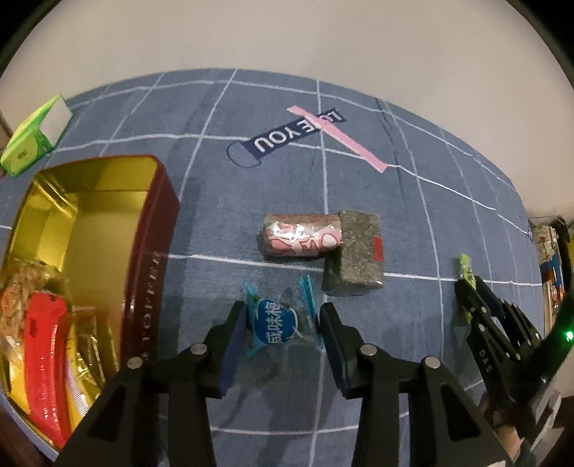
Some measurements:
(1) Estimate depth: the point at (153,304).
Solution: 12.2 centimeters, roughly.
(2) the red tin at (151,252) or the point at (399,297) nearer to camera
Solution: It's the red tin at (151,252).
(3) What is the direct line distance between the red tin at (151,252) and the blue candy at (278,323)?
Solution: It comes to 8.8 centimeters.
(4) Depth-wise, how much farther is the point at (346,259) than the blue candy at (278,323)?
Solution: 3.3 centimeters farther.
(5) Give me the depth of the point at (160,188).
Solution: Roughly 12.1 centimeters.
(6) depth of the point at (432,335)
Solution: The camera is 15.6 centimeters from the point at (432,335).
